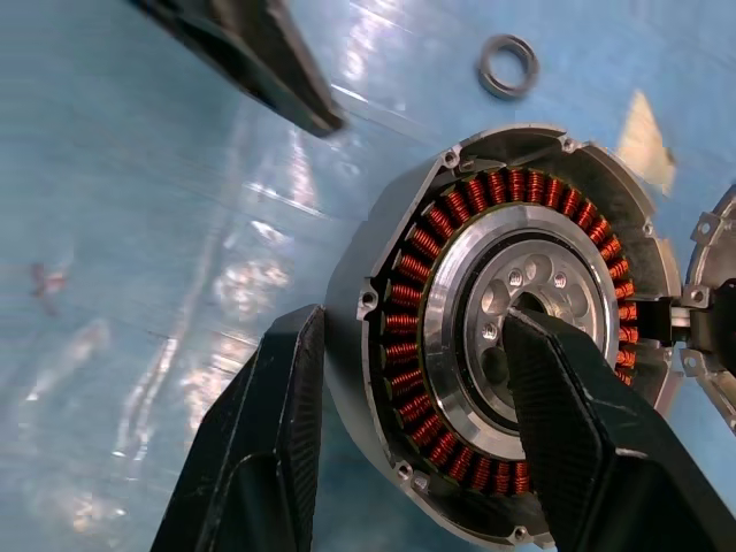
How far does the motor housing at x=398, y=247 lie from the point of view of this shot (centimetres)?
10.0 cm

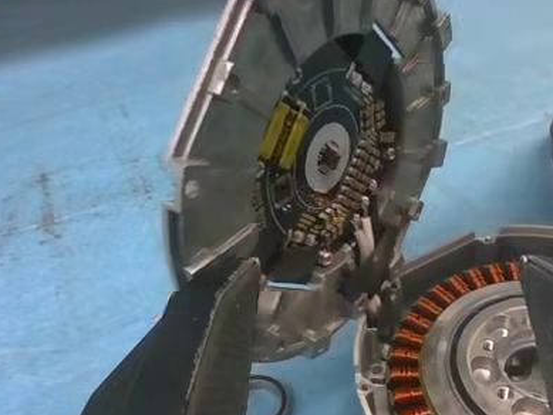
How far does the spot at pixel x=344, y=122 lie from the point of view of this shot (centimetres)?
12.9 cm

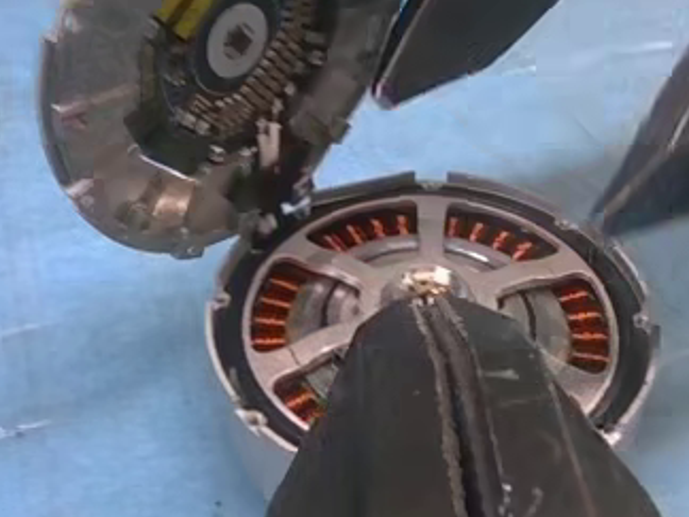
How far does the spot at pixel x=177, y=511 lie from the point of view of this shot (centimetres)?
17.6 cm

